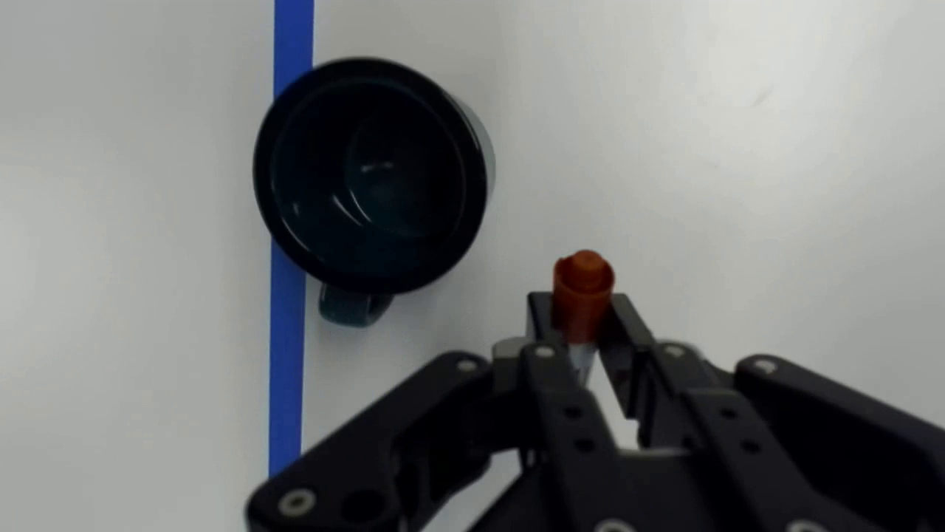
Measure the width of the mug located at (373, 177) from the image. 4.0 inches.
Compute the depth of the mug located at (373, 177) in camera coordinates. 12.2 inches.
